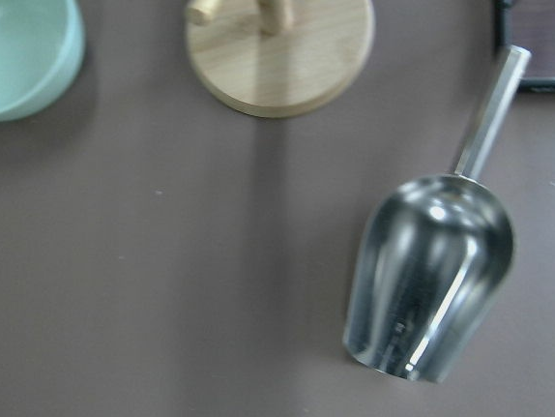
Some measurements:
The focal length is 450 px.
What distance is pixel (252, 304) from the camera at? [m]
Approx. 0.34 m
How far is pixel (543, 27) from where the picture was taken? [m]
Approx. 0.33 m
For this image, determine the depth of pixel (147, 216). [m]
Approx. 0.36 m
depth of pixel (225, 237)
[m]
Approx. 0.35 m
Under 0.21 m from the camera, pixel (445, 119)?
No
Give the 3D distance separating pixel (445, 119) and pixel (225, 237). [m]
Approx. 0.19 m
